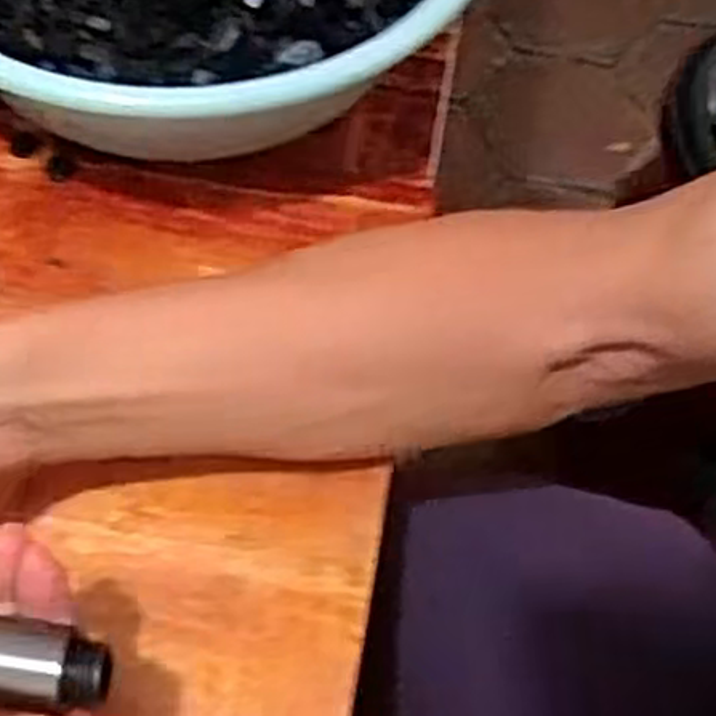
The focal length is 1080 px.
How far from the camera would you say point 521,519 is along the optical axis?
0.54 m

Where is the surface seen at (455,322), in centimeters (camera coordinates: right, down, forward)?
(3.6, -1.4, 41.3)

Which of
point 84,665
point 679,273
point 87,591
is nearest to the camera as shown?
point 84,665

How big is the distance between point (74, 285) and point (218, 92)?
11.8 cm

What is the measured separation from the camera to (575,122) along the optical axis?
4.587 ft

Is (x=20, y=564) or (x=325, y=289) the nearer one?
(x=20, y=564)

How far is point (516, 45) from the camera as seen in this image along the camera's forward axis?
1.44 meters

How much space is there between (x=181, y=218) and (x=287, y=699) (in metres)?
0.22

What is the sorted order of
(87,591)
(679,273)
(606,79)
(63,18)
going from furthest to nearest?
(606,79) > (63,18) > (87,591) > (679,273)

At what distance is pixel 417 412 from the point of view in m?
0.42

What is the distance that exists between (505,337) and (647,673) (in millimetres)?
204

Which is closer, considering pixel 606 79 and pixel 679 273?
pixel 679 273

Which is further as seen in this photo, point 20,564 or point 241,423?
point 241,423

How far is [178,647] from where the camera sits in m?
0.41

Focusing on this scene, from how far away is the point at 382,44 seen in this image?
0.45 metres

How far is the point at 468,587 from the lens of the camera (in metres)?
0.53

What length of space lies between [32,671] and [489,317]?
0.671 ft

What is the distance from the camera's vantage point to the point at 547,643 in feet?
1.75

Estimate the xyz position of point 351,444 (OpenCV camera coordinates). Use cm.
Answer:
(-0.3, 3.3, 42.6)

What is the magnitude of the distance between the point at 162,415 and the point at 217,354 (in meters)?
0.03

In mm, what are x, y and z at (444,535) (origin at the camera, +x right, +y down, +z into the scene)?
(40, 84, 532)

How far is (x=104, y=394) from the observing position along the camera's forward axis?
37.6 cm
